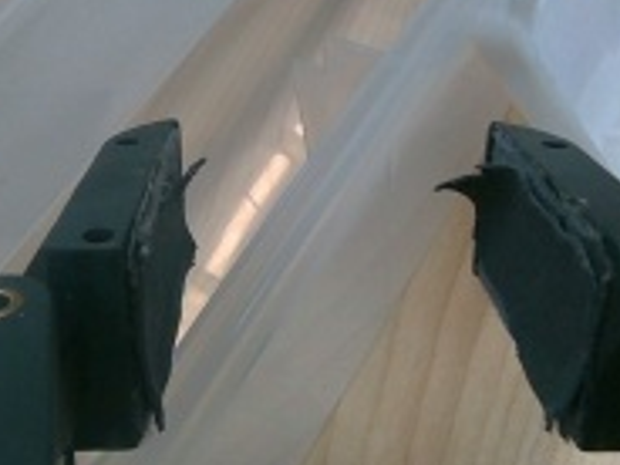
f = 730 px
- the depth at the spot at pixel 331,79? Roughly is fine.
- Somewhere near 24 centimetres.
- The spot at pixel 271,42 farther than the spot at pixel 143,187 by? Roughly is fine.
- 17 centimetres farther.
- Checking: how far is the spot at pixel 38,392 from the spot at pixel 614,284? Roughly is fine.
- Somewhere around 6 centimetres.
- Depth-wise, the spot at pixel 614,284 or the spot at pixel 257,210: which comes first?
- The nearer one is the spot at pixel 614,284.
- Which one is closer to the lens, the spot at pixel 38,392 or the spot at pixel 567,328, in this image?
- It's the spot at pixel 38,392.
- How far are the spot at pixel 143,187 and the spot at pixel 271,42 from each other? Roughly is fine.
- About 18 centimetres.
